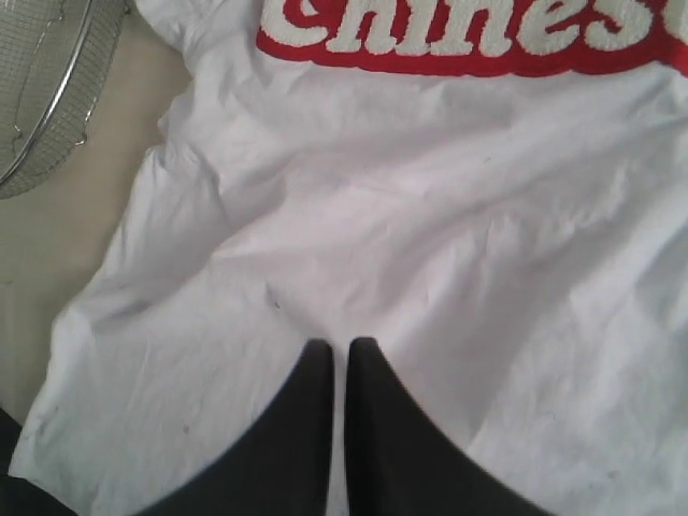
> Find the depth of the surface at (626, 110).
The depth is 10 inches.
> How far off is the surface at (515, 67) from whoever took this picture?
11 inches, roughly.
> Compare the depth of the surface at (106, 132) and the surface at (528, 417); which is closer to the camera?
The surface at (528, 417), I think.
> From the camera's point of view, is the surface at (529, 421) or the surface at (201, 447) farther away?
The surface at (201, 447) sits farther back.
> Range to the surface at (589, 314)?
I'd say 10 inches.
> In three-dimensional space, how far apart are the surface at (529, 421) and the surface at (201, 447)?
Approximately 8 inches.
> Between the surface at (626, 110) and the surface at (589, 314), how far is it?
approx 4 inches
